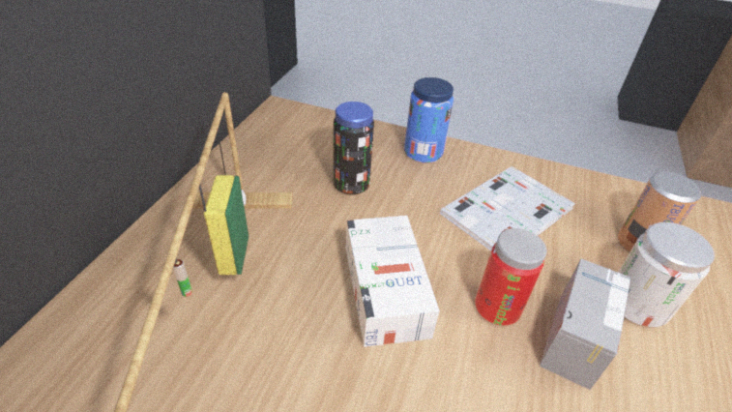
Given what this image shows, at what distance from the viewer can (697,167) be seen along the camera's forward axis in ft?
7.937

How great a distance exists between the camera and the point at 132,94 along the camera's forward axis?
0.667 metres

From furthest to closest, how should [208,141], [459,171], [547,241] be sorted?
[459,171] > [547,241] > [208,141]

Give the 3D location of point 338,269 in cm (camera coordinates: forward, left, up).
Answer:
(68.3, 3.9, -9.1)

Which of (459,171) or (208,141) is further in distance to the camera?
(459,171)

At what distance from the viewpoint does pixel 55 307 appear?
611mm

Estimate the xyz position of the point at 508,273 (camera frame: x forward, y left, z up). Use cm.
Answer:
(55.7, -16.5, -7.8)

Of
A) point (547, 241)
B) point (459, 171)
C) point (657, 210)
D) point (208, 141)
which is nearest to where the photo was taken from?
point (208, 141)

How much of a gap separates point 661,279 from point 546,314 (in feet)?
0.467

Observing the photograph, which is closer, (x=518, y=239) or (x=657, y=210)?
(x=518, y=239)

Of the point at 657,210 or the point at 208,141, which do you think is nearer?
the point at 208,141

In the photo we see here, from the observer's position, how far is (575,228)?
0.772 meters

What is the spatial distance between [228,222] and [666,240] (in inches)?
20.71

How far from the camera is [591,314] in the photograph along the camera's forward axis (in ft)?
1.791

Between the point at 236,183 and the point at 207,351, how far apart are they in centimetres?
20.7

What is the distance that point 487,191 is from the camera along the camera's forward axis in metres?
0.816

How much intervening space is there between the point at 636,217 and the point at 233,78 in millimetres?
721

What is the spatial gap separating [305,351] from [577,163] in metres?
2.304

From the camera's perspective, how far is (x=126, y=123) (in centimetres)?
67.0

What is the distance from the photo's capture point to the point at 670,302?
1.949ft

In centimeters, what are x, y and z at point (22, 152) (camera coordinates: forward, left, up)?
(53.3, 38.5, 6.0)

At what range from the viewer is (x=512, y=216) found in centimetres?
77.1

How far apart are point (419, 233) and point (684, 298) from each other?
352 millimetres
